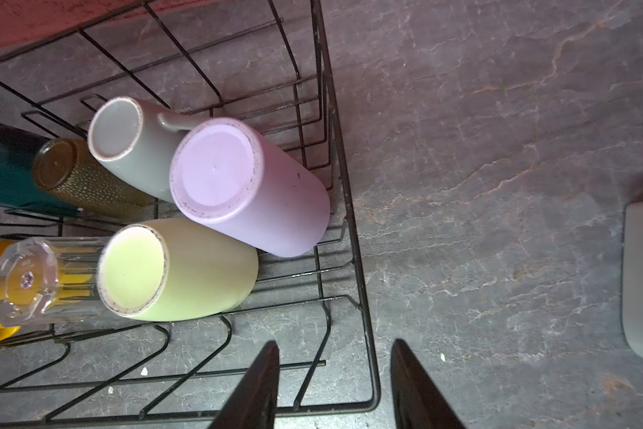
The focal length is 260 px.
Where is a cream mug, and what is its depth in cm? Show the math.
Pixel: (136, 132)
Endpoints: (124, 181), (155, 104)
Apparent span = sqrt((155 - 124)^2 + (181 - 104)^2) = 83 px
Physical span ≈ 6.4 cm
Distance from the camera = focal length * physical span / apparent span = 260 * 6.4 / 83 = 20.0 cm
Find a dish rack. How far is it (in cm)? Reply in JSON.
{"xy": [305, 305], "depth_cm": 28.1}
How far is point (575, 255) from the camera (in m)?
0.238
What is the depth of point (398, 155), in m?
0.289
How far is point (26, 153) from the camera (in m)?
0.271
